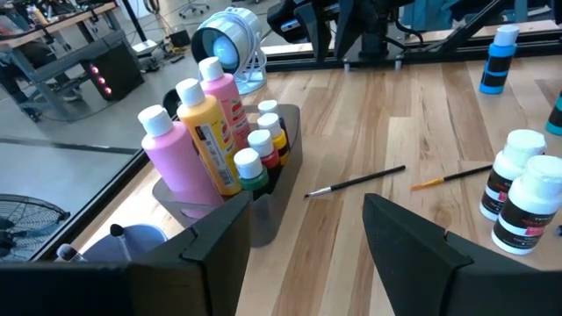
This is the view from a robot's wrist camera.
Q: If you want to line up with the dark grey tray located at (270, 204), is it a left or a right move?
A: left
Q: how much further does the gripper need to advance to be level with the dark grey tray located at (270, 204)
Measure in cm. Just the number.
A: 17.2
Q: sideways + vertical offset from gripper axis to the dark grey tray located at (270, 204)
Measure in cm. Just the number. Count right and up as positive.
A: -2.4, -9.3
